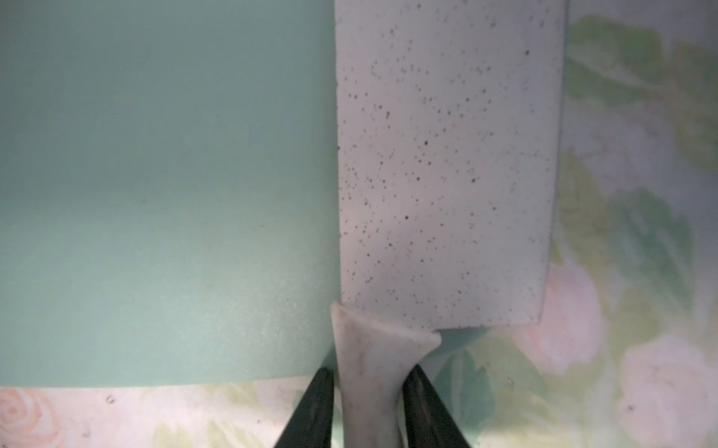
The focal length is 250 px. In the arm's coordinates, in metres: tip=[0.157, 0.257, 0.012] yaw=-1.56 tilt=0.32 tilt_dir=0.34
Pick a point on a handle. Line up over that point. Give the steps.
Handle: at (369, 369)
Spot straight below the gripper: (371, 373)
Offset right in the picture ≈ -0.001 m
Offset up in the picture ≈ 0.011 m
Picture right, in the arm's axes = (cos(yaw), sin(yaw)) = (cos(-1.56), sin(-1.56)) = (0.011, -1.000)
Picture up, in the arm's axes = (-sin(yaw), cos(yaw)) = (1.000, 0.011)
Move = offset right * picture right + offset up * picture up = -0.001 * (0.011, -1.000) + 0.011 * (1.000, 0.011) = (0.011, 0.001) m
Target = tip + move = (0.157, 0.257) + (0.011, 0.001) = (0.168, 0.258) m
Distance to move = sqrt(0.011^2 + 0.001^2) = 0.011 m
Lined up before moving (within 0.02 m)? 0.011 < 0.02, so yes
